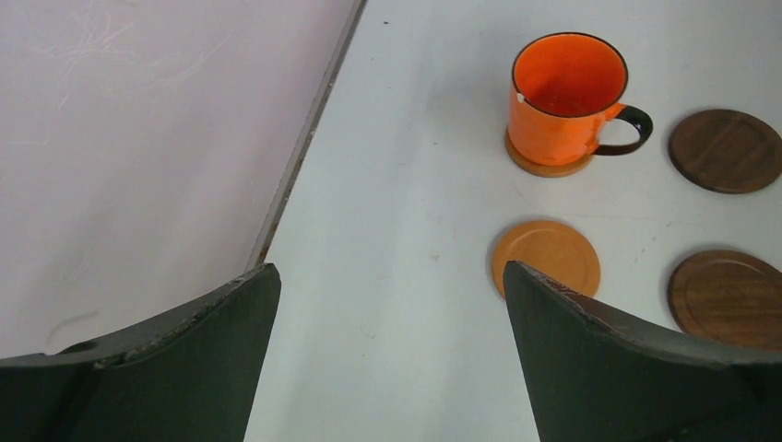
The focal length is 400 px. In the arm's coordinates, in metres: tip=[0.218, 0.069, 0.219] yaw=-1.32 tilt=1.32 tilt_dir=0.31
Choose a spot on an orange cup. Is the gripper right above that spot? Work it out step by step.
Orange cup: pixel (568, 85)
Spot straight below the gripper: (444, 348)
Error right in the image ≈ 0.133 m
Error up in the image ≈ 0.227 m
Image right, in the arm's axes = (cos(yaw), sin(yaw)) = (cos(-1.32), sin(-1.32)) = (0.248, -0.969)
Image up, in the arm's axes = (-sin(yaw), cos(yaw)) = (0.969, 0.248)
Move = error right × image right + error up × image up = 0.133 × (0.248, -0.969) + 0.227 × (0.969, 0.248) = (0.253, -0.073) m
Goal = tip + move = (0.218, 0.069) + (0.253, -0.073) = (0.471, -0.004) m
Length of the move = √(0.253² + (-0.073)²) = 0.263 m
Lined up (within 0.02 m)? 0.263 ≥ 0.02, so no
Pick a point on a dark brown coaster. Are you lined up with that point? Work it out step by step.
Dark brown coaster: pixel (726, 145)
Spot straight below the gripper: (444, 348)
Error right in the image ≈ 0.267 m
Error up in the image ≈ 0.170 m
Image right, in the arm's axes = (cos(yaw), sin(yaw)) = (cos(-1.32), sin(-1.32)) = (0.248, -0.969)
Image up, in the arm's axes = (-sin(yaw), cos(yaw)) = (0.969, 0.248)
Move = error right × image right + error up × image up = 0.267 × (0.248, -0.969) + 0.170 × (0.969, 0.248) = (0.231, -0.217) m
Goal = tip + move = (0.218, 0.069) + (0.231, -0.217) = (0.449, -0.148) m
Length of the move = √(0.231² + (-0.217)²) = 0.317 m
Lined up (within 0.02 m)? 0.317 ≥ 0.02, so no
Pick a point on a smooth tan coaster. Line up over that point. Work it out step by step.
Smooth tan coaster: pixel (547, 244)
Spot straight below the gripper: (444, 348)
Error right in the image ≈ 0.096 m
Error up in the image ≈ 0.086 m
Image right, in the arm's axes = (cos(yaw), sin(yaw)) = (cos(-1.32), sin(-1.32)) = (0.248, -0.969)
Image up, in the arm's axes = (-sin(yaw), cos(yaw)) = (0.969, 0.248)
Move = error right × image right + error up × image up = 0.096 × (0.248, -0.969) + 0.086 × (0.969, 0.248) = (0.107, -0.072) m
Goal = tip + move = (0.218, 0.069) + (0.107, -0.072) = (0.325, -0.003) m
Length of the move = √(0.107² + (-0.072)²) = 0.129 m
Already lined up (within 0.02 m)? 0.129 ≥ 0.02, so no
